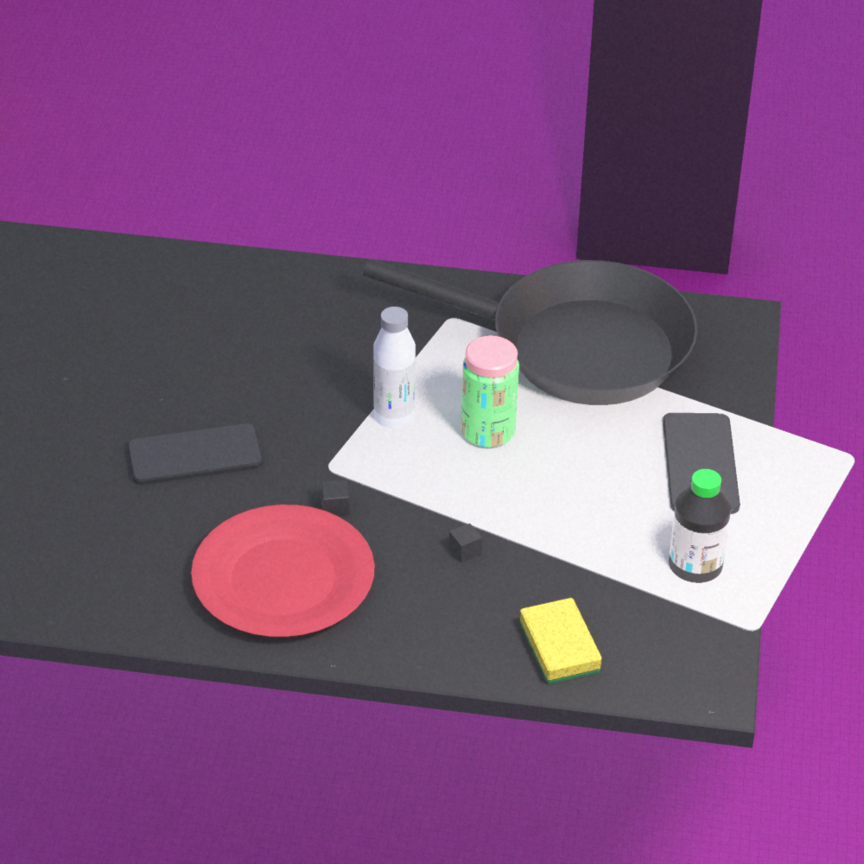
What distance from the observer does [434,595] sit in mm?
2468

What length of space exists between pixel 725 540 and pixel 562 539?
0.18m

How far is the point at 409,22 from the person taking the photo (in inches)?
186.91

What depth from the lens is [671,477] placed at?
2.59m

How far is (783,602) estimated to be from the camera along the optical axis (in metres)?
3.56

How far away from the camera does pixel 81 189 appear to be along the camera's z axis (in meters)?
4.31

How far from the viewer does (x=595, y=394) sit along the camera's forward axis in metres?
2.66

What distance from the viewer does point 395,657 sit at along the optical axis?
240.3cm

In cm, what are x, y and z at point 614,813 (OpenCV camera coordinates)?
(25.8, 53.9, 325.3)

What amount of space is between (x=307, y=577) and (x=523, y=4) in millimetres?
2567

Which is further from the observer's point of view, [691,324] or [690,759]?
[690,759]

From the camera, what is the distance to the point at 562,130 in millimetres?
4470

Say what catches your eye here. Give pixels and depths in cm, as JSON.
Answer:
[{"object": "sponge", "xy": [560, 641], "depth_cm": 238.9}]

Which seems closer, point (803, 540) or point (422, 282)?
point (803, 540)

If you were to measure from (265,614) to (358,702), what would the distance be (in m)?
0.99

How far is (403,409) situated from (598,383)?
24.2cm

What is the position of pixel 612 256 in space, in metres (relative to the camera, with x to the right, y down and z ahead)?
(0.325, -0.317, 4.155)

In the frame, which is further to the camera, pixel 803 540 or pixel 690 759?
pixel 690 759
